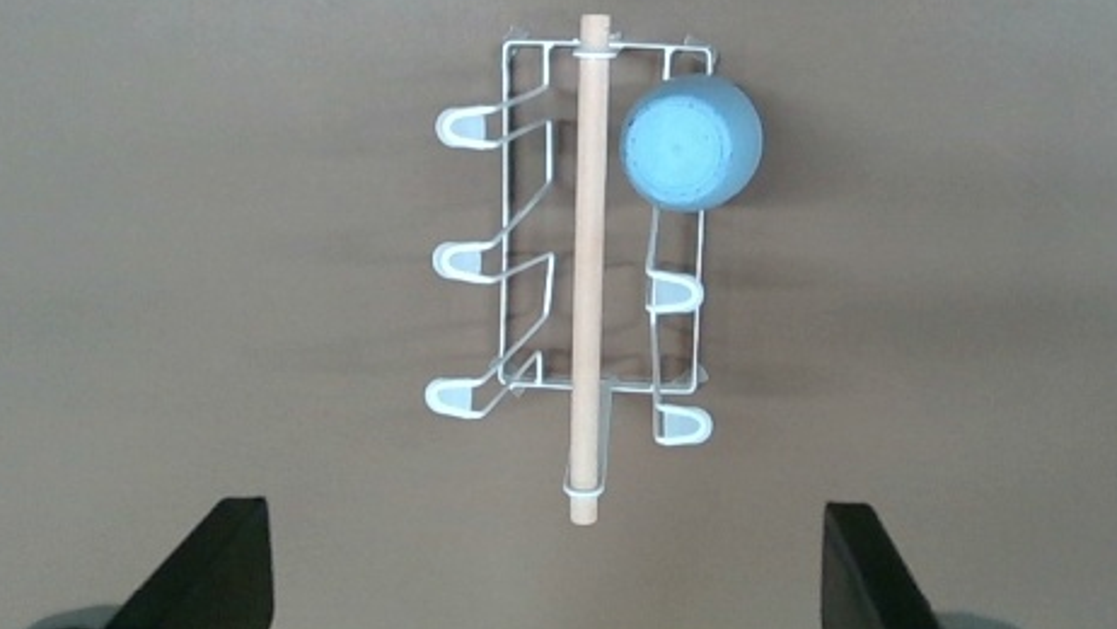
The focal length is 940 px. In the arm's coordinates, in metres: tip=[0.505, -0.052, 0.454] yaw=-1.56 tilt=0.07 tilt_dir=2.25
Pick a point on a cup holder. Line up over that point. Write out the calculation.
Cup holder: pixel (591, 267)
Going straight down, the gripper lands at: (625, 208)
Error right in the image ≈ -0.011 m
Error up in the image ≈ -0.005 m
Image right, in the arm's axes = (cos(yaw), sin(yaw)) = (cos(-1.56), sin(-1.56)) = (0.011, -1.000)
Image up, in the arm's axes = (-sin(yaw), cos(yaw)) = (1.000, 0.011)
Move = error right · image right + error up · image up = -0.011 · (0.011, -1.000) + (-0.005) · (1.000, 0.011) = (-0.005, 0.011) m
Target = tip + move = (0.505, -0.052) + (-0.005, 0.011) = (0.500, -0.041) m
Length of the move = √((-0.005)² + 0.011²) = 0.012 m
Lined up before the move (within 0.02 m)? 0.012 < 0.02, so yes
